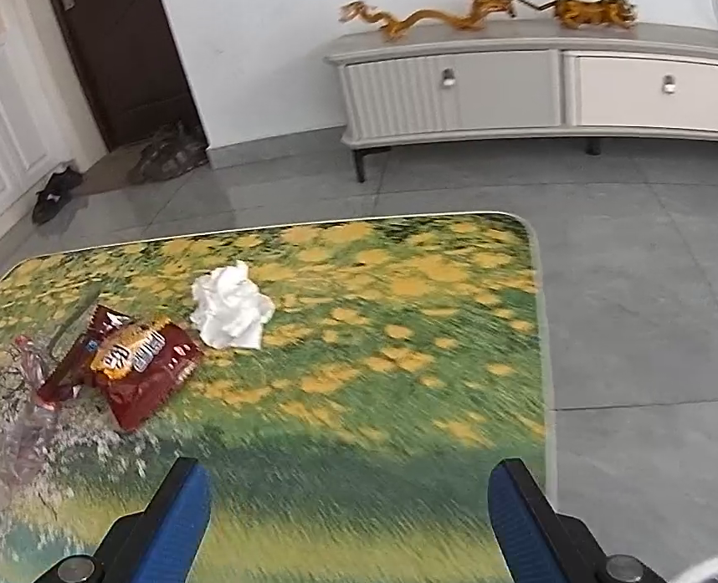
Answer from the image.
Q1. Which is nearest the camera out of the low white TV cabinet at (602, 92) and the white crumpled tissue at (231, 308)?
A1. The white crumpled tissue is closest.

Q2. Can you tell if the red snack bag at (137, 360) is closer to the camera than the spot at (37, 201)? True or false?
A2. true

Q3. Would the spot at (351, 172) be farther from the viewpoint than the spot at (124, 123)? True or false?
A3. false

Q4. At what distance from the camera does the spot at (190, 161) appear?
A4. Roughly 1.97 meters from the viewpoint.

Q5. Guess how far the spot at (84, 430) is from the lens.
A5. Roughly 0.30 meters from the viewpoint.

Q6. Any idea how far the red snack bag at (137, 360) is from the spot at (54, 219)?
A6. About 2.14 meters apart.

